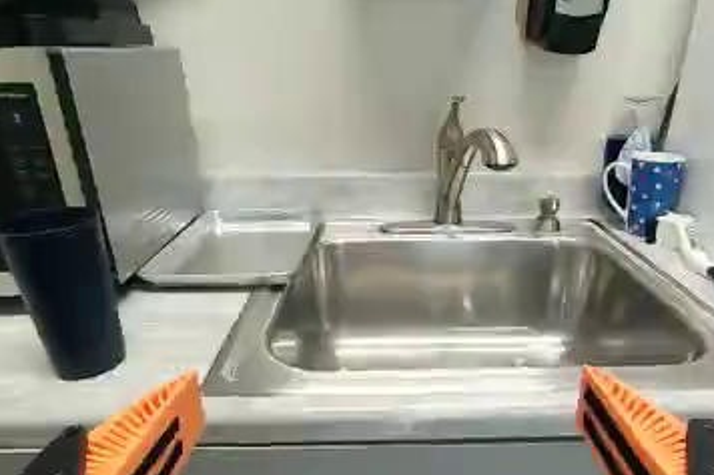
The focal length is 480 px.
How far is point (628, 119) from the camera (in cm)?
91.6
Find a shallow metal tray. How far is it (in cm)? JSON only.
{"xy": [231, 253], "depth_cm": 80.8}
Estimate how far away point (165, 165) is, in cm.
78.2
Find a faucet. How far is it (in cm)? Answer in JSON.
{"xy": [466, 167], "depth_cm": 83.6}
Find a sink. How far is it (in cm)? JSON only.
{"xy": [486, 307], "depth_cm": 92.3}
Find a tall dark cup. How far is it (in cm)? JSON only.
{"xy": [63, 291], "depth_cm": 47.4}
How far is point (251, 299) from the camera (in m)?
0.67
